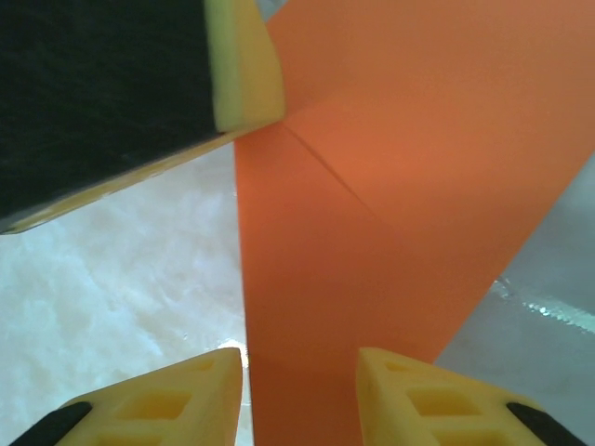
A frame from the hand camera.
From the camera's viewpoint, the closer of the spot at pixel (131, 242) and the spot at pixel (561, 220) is the spot at pixel (561, 220).
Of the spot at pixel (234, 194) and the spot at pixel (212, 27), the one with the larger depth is the spot at pixel (234, 194).
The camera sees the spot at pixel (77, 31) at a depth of 3.9 centimeters.
